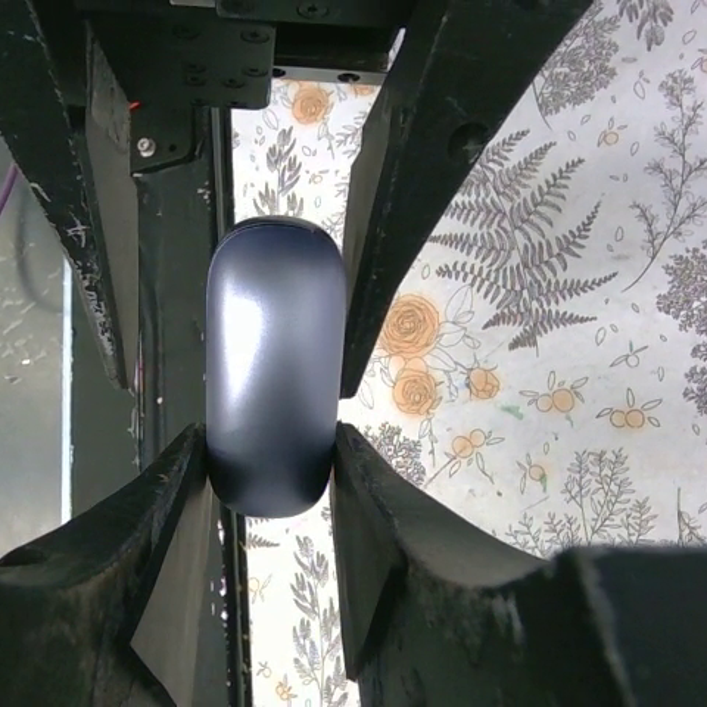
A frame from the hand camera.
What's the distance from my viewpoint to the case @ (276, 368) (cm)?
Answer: 11.7
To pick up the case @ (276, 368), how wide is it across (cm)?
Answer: 2.6
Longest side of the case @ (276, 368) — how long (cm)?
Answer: 5.9
